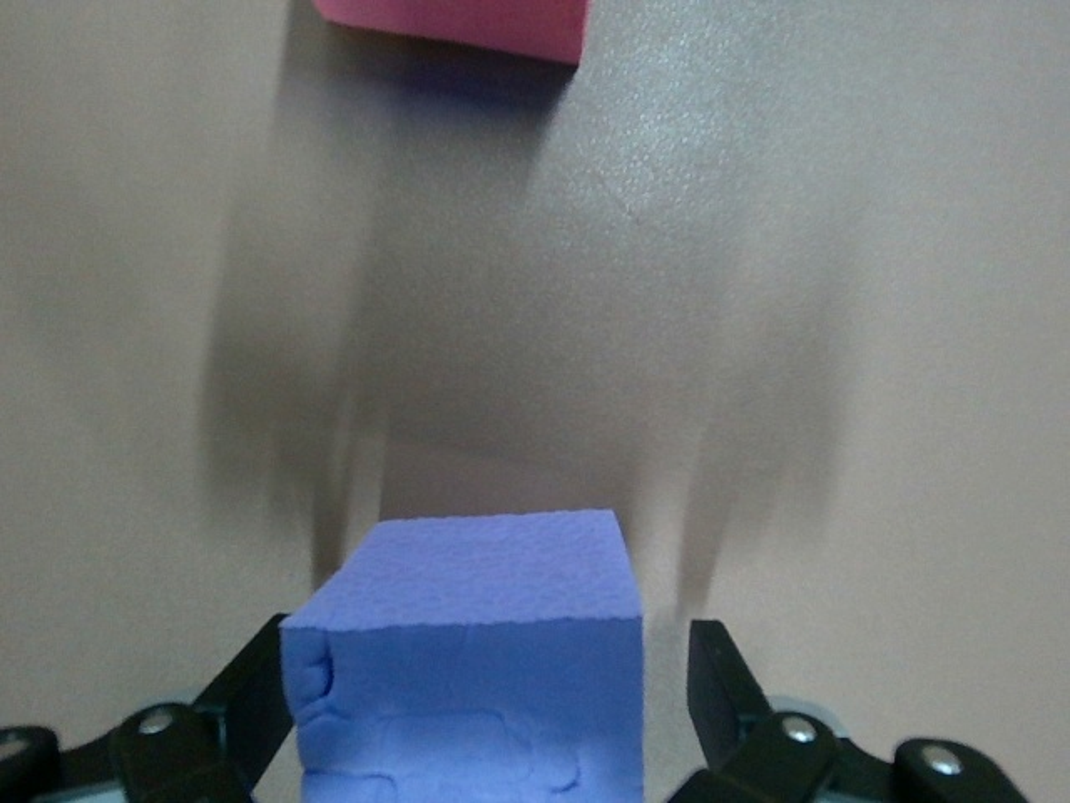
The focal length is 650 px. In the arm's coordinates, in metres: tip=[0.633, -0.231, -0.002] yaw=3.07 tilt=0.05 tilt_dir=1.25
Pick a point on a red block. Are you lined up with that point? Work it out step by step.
Red block: at (544, 29)
Going straight down, the gripper lands at: (500, 647)
Offset right in the image ≈ 0.014 m
Offset up in the image ≈ 0.143 m
Image right, in the arm's axes = (cos(yaw), sin(yaw)) = (cos(3.07), sin(3.07)) = (-0.997, 0.072)
Image up, in the arm's axes = (-sin(yaw), cos(yaw)) = (-0.072, -0.997)
Move = offset right × image right + offset up × image up = 0.014 × (-0.997, 0.072) + 0.143 × (-0.072, -0.997) = (-0.024, -0.142) m
Target = tip + move = (0.633, -0.231) + (-0.024, -0.142) = (0.609, -0.373) m
Length of the move = √((-0.024)² + (-0.142)²) = 0.144 m
Lined up (within 0.02 m)? 0.144 ≥ 0.02, so no
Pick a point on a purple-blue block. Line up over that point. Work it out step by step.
Purple-blue block: at (462, 668)
Going straight down, the gripper lands at: (500, 647)
Offset right in the image ≈ -0.001 m
Offset up in the image ≈ 0.028 m, ignoring height (the point only appears below the landing spot because of the viewpoint)
Image right, in the arm's axes = (cos(yaw), sin(yaw)) = (cos(3.07), sin(3.07)) = (-0.997, 0.072)
Image up, in the arm's axes = (-sin(yaw), cos(yaw)) = (-0.072, -0.997)
Move = offset right × image right + offset up × image up = -0.001 × (-0.997, 0.072) + 0.028 × (-0.072, -0.997) = (-0.001, -0.028) m
Target = tip + move = (0.633, -0.231) + (-0.001, -0.028) = (0.632, -0.259) m
Length of the move = √((-0.001)² + (-0.028)²) = 0.028 m
Already lined up (within 0.02 m)? 0.028 ≥ 0.02, so no
